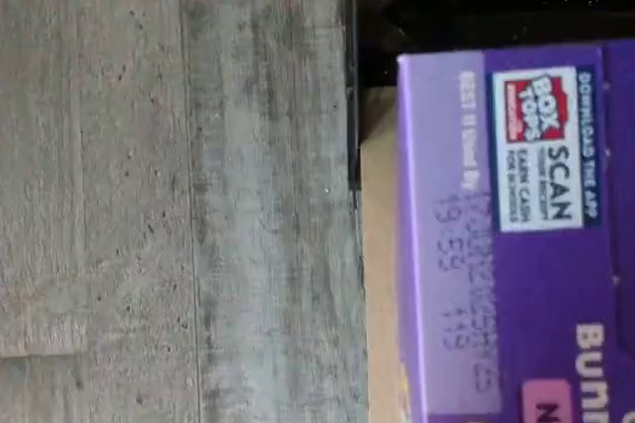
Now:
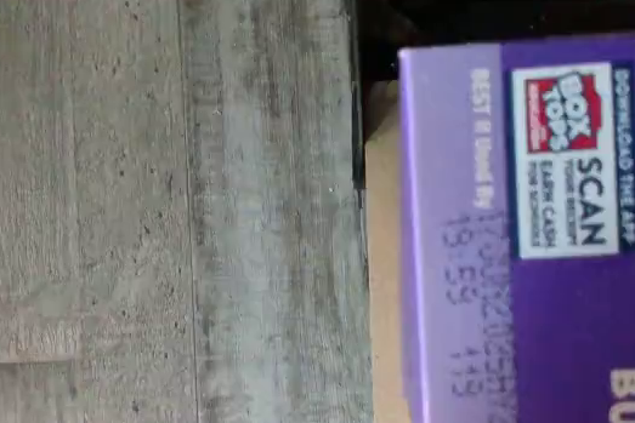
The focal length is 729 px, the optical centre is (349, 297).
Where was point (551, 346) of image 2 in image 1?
[527, 305]
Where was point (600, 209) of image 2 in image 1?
[567, 189]
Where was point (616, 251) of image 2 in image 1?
[580, 224]
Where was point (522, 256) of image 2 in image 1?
[502, 229]
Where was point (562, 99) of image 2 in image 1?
[535, 98]
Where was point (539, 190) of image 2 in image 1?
[516, 174]
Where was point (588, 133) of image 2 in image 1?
[557, 126]
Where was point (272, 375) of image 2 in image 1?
[271, 367]
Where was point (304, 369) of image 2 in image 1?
[301, 361]
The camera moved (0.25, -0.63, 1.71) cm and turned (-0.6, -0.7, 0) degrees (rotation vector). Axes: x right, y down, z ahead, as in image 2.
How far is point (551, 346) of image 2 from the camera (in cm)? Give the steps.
Same point in image 1: (527, 305)
Lens distortion: small
Without the rotation = (527, 305) rotated by (0.6, 0.7, 0) degrees = (536, 297)
Shift in y = 297 - 346 = -49 px
Pixels from centre = 297 - 297 = 0 px
Depth = (focal length * move down - pixels from centre * move ahead) / shift = (729 * (-0.63) - 0 * 1.71) / (-49) = (-459.27 - 0) / (-49) = -459.27 / (-49) = 9.4 cm
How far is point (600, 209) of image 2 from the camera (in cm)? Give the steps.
Same point in image 1: (567, 189)
Lens distortion: small
Without the rotation = (567, 189) rotated by (0.6, 0.7, 0) degrees = (577, 181)
Shift in y = 181 - 209 = -28 px
Pixels from centre = 181 - 297 = -116 px
Depth = (focal length * move down - pixels from centre * move ahead) / shift = (729 * (-0.63) - (-116) * 1.71) / (-28) = (-459.27 - (-198.36)) / (-28) = -260.91 / (-28) = 9.3 cm
